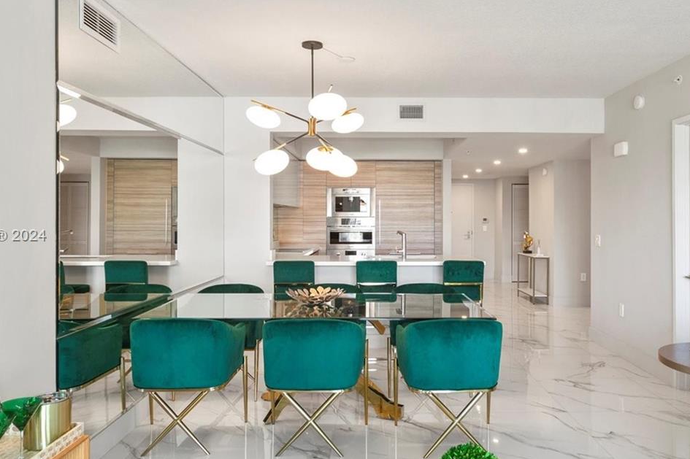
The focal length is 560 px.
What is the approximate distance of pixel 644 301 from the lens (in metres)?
4.99

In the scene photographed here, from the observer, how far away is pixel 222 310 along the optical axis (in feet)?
12.6

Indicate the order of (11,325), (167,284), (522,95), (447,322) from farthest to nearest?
(522,95) → (167,284) → (447,322) → (11,325)

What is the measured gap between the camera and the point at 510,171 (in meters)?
10.6

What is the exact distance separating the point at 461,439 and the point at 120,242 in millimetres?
2583

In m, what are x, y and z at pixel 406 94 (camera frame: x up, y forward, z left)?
(1.41, 5.86, -0.66)

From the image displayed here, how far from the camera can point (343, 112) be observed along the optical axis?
379 centimetres

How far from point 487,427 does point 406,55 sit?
2.86 meters

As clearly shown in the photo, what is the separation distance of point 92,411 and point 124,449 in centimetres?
35

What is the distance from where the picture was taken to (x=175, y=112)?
4842 millimetres

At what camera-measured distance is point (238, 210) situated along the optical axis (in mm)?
6280

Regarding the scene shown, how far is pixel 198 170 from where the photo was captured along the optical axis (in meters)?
5.53

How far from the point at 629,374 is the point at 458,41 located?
331 cm

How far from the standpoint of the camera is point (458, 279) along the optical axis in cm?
581

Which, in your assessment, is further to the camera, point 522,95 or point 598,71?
point 522,95

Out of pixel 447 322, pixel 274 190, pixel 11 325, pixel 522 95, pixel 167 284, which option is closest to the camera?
pixel 11 325

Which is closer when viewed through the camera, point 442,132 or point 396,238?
point 442,132

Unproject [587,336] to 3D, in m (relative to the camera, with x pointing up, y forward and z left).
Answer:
(-1.29, 6.48, -2.92)

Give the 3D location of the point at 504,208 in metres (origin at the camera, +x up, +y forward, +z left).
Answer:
(0.46, 11.94, -3.49)

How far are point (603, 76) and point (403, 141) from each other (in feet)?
12.6

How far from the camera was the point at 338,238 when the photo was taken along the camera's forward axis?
8905mm

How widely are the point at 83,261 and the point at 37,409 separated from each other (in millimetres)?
1409

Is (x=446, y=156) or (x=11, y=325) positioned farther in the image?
(x=446, y=156)
